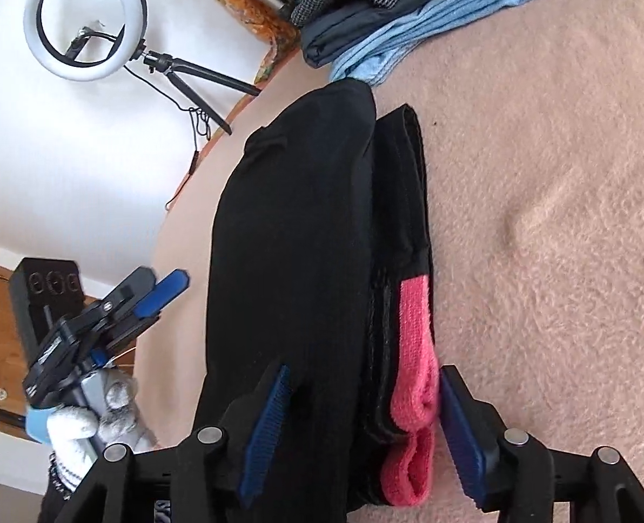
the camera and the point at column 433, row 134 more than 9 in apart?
no
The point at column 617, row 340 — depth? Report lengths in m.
0.070 m or so.
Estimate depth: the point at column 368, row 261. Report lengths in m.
Maybe 0.133 m.
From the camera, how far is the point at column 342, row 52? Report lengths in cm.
Somewhere near 21.1 cm.
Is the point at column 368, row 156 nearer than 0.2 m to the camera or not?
yes
